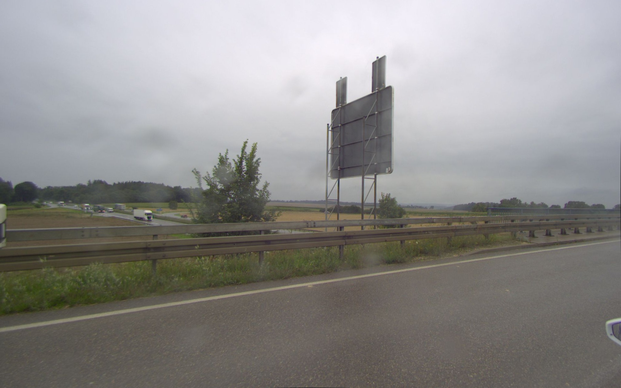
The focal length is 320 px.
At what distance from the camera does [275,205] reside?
593 inches

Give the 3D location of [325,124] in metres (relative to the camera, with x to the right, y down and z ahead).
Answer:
(0.42, -2.30, 10.64)

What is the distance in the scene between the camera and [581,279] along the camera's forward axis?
5.98 meters

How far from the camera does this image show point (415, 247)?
8.54m

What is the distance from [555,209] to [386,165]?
38.0ft

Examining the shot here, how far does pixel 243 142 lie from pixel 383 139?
8290 millimetres

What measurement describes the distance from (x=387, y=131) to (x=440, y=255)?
353 cm

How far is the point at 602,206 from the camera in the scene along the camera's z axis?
727 inches

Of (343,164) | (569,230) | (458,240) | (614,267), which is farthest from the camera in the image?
(569,230)

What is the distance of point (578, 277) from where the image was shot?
6.07 metres

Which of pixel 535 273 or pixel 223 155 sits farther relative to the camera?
pixel 223 155

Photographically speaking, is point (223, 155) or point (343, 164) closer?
point (343, 164)

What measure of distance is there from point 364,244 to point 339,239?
1896mm

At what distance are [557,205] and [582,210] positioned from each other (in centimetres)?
312

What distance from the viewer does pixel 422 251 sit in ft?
27.9

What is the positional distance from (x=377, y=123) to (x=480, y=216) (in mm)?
4593

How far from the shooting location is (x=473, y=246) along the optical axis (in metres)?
9.07

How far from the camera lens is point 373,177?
936cm

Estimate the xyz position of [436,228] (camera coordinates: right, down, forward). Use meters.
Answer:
(3.51, 0.86, 9.01)

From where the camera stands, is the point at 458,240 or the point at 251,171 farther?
the point at 251,171

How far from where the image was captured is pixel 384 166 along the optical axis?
911 cm

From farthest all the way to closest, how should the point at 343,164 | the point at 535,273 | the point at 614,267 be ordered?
the point at 343,164, the point at 614,267, the point at 535,273

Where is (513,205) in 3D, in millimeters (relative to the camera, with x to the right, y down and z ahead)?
(8386, 350, 13314)
